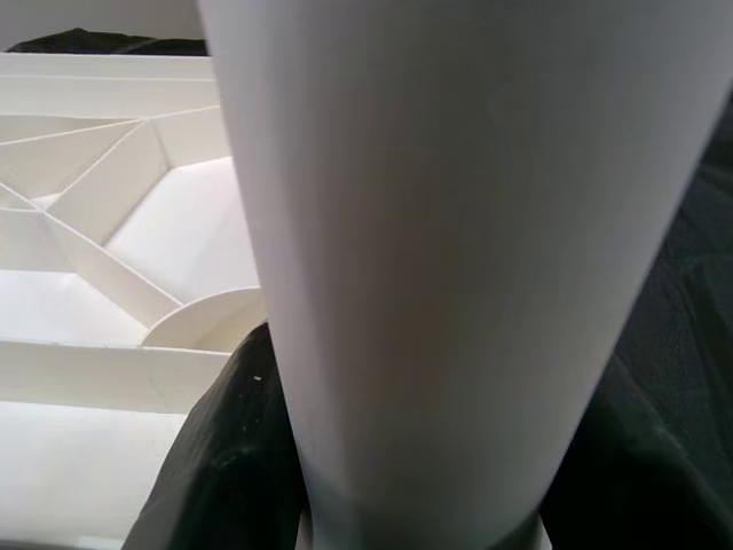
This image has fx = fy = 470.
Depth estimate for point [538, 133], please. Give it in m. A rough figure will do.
0.04 metres

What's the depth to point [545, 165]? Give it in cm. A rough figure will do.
4 centimetres

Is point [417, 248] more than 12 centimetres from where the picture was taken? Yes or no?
No

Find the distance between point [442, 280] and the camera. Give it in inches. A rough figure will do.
2 inches

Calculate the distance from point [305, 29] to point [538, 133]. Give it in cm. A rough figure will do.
2 centimetres

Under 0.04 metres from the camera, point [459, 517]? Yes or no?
No

